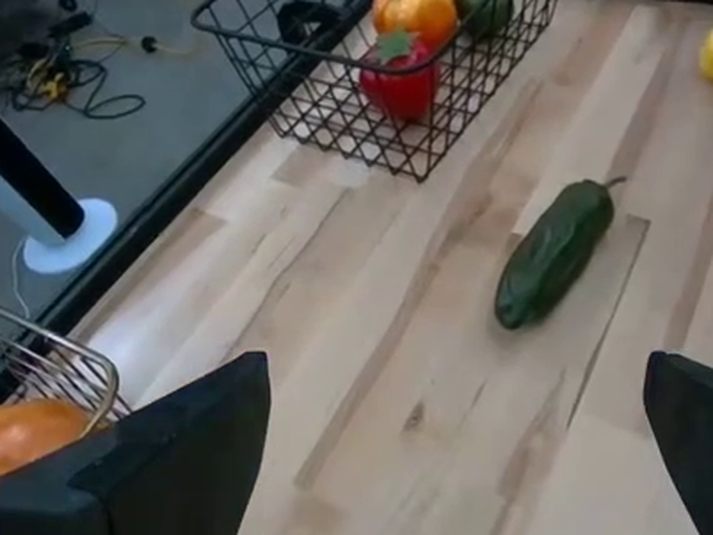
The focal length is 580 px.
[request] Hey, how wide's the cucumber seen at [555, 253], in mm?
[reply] 43
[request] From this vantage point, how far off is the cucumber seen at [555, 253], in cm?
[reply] 36.5
